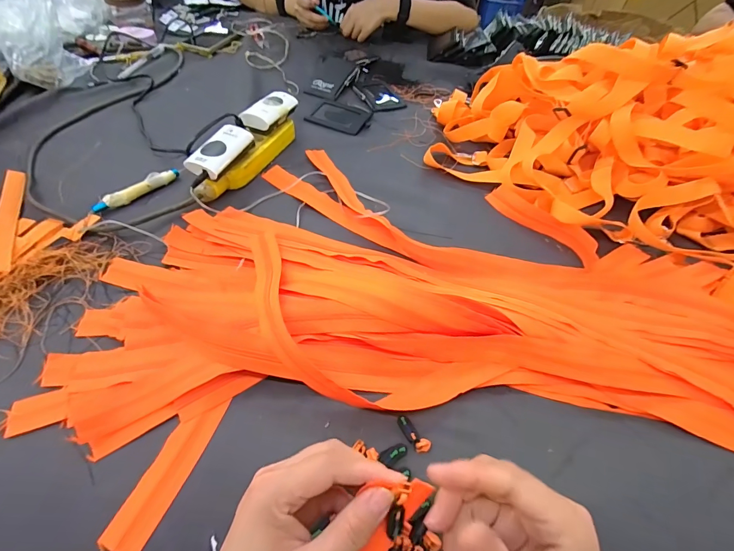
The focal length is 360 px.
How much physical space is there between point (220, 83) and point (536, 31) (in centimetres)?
67.6

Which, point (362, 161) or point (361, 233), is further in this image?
point (362, 161)

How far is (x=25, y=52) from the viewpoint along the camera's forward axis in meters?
0.644

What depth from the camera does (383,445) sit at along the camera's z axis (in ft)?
1.068

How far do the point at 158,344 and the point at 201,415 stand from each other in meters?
0.088

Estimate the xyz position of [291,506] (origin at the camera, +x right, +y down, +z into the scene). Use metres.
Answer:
(-0.043, 0.132, 0.207)

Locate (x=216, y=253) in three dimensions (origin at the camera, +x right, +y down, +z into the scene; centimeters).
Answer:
(-19.0, -2.8, 45.8)

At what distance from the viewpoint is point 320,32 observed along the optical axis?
87.5 cm

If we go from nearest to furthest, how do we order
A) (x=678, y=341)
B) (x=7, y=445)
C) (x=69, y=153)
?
1. (x=7, y=445)
2. (x=678, y=341)
3. (x=69, y=153)

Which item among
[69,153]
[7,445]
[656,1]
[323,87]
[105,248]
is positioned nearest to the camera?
[7,445]

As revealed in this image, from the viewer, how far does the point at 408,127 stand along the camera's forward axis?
2.140 feet

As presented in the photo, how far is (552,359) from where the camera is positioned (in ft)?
1.191

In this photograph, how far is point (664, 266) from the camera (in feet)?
1.459

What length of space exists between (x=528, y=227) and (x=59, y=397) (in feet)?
1.882

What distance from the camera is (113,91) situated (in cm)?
69.3

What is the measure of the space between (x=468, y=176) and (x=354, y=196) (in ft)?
0.601

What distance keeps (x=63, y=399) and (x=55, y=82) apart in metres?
0.678

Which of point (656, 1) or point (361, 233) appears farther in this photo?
point (656, 1)

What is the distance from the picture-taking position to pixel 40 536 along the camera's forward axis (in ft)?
0.894

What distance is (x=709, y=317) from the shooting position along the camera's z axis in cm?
39.4

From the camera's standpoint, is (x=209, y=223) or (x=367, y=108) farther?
(x=367, y=108)

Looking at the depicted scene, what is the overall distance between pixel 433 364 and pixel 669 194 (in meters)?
0.416

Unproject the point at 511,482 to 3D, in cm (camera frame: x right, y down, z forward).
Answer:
(8.0, 11.5, 20.1)
